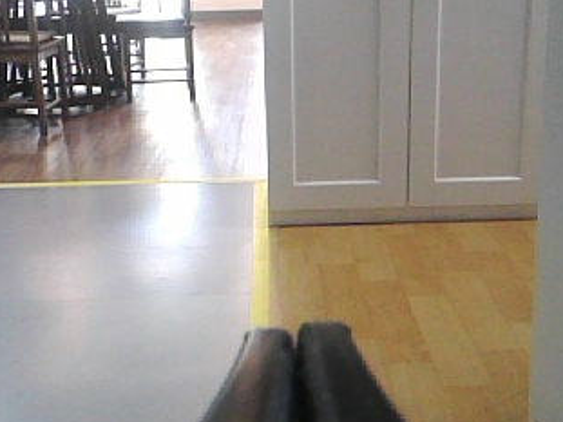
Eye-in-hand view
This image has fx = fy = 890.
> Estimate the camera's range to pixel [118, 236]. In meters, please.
2.690 meters.
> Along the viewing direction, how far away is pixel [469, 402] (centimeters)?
Estimated at 178.5 centimeters.
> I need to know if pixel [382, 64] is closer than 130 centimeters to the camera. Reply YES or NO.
NO
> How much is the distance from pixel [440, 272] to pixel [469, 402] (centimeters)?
Just about 61.6 centimeters.
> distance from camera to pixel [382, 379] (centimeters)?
About 188.7 centimeters.
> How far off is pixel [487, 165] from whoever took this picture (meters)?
Approximately 2.661 meters.
